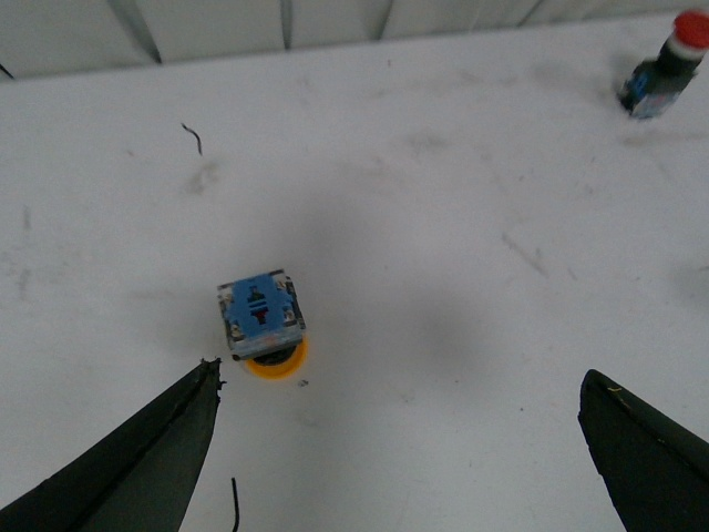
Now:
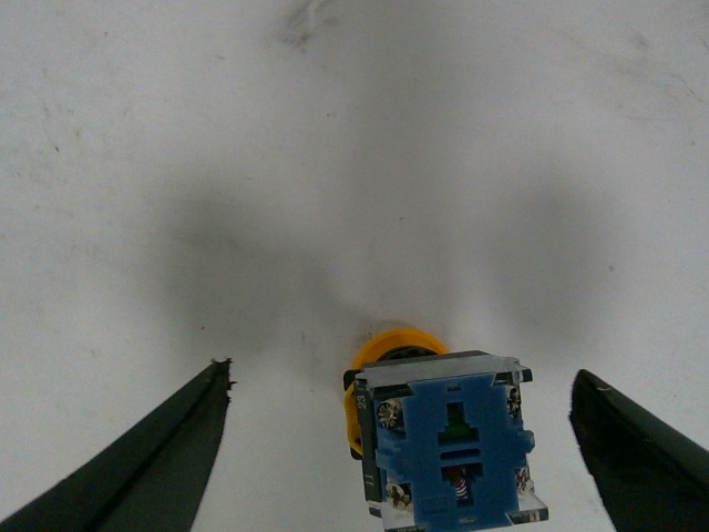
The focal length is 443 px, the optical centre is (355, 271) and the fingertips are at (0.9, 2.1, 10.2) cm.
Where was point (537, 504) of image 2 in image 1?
[295, 320]
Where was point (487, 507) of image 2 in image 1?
[271, 323]
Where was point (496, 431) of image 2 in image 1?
[272, 293]
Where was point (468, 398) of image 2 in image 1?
[258, 283]
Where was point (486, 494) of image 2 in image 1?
[271, 318]
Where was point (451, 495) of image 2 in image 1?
[255, 320]
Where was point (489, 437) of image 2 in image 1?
[269, 295]
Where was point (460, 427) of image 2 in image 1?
[257, 295]
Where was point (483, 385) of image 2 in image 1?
[264, 277]
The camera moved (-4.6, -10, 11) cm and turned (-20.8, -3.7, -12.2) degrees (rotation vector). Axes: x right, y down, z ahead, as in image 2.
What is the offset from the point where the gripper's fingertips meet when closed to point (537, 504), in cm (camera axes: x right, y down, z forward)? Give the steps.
Match in image 1: (295, 320)
Lens distortion: small
Without the rotation = (295, 320) rotated by (20.8, 3.7, 12.2) degrees = (331, 147)
Parallax in y = 147 - 504 = -357 px
Pixels from centre = 147 - 271 = -124 px
Depth = (focal length * move down - pixels from centre * move ahead) / parallax = (443 * (-10) - (-124) * 11) / (-357) = (-4430 - (-1364)) / (-357) = -3066 / (-357) = 8.6 cm
Right of the camera = (x - centre x) * depth / focal length = (537 - 355) * 8.6 / 443 = 3.5 cm
Down from the camera = (y - centre y) * depth / focal length = (504 - 271) * 8.6 / 443 = 4.5 cm
From the fingertips = (right, down, depth) - fingertips = (3.5, 4.5, 8.6) - (0.9, 2.1, 10.2) = (2.6, 2.4, -1.6) cm
Between the fingers? maybe
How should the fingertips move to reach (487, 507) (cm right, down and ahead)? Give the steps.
Match in image 1: (271, 323)
Lens distortion: small
Without the rotation = (271, 323) rotated by (20.8, 3.7, 12.2) degrees = (307, 145)
Parallax in y = 145 - 507 = -362 px
Pixels from centre = 145 - 271 = -126 px
Depth = (focal length * move down - pixels from centre * move ahead) / parallax = (443 * (-10) - (-126) * 11) / (-362) = (-4430 - (-1386)) / (-362) = -3044 / (-362) = 8.4 cm
Right of the camera = (x - centre x) * depth / focal length = (487 - 355) * 8.4 / 443 = 2.5 cm
Down from the camera = (y - centre y) * depth / focal length = (507 - 271) * 8.4 / 443 = 4.5 cm
From the fingertips = (right, down, depth) - fingertips = (2.5, 4.5, 8.4) - (0.9, 2.1, 10.2) = (1.6, 2.4, -1.8) cm
Between the fingers? maybe
